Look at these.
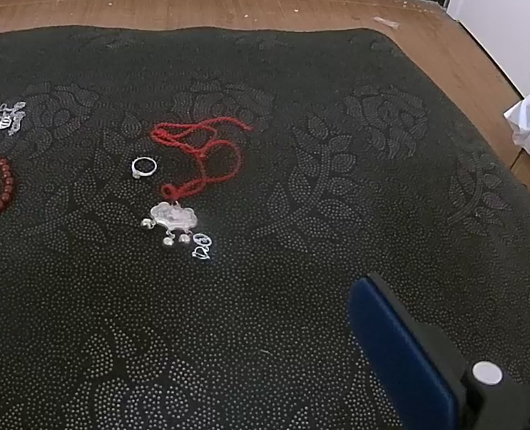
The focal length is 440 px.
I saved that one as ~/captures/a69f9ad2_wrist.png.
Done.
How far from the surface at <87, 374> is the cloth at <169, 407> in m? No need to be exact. 0.05m
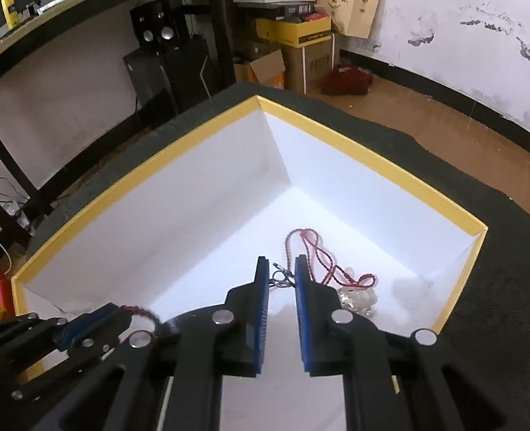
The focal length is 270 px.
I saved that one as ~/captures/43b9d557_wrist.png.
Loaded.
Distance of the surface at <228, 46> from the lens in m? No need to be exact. 0.75m
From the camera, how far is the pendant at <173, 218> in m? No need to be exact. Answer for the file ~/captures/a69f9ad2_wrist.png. 0.29m
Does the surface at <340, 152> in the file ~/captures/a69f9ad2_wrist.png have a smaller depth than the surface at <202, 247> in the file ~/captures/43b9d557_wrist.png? No
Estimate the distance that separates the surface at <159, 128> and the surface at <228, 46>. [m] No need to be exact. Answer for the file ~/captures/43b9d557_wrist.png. 0.52m
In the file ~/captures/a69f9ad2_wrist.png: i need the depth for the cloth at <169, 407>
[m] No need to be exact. 0.23m
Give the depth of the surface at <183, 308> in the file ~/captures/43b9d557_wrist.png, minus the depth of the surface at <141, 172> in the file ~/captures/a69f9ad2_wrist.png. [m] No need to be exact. -0.08m
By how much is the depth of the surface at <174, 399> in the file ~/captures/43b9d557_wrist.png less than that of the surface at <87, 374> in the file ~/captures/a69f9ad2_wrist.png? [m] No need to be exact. 0.18m
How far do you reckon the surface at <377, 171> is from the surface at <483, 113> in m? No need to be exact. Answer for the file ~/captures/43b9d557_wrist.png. 1.36m
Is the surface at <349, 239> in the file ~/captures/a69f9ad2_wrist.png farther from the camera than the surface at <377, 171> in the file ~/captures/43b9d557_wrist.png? Yes
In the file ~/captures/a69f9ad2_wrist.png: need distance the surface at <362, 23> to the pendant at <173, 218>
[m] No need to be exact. 1.36m
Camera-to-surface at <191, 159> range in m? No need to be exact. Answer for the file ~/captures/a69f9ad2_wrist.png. 0.34m
